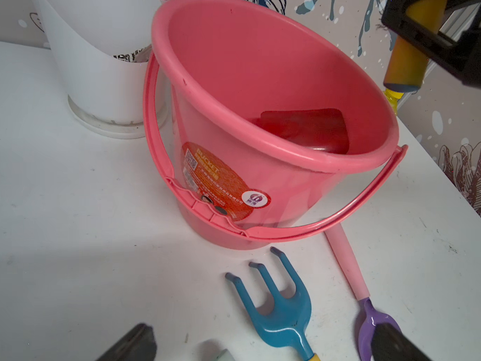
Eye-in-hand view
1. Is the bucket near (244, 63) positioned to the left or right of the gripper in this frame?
Left
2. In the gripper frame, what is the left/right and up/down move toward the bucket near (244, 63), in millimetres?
Left 23 mm, up 96 mm
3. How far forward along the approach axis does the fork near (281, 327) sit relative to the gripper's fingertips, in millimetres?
92 mm
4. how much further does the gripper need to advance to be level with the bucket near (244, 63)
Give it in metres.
0.245 m
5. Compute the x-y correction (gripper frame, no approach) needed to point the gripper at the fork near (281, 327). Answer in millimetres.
Right 17 mm, down 123 mm
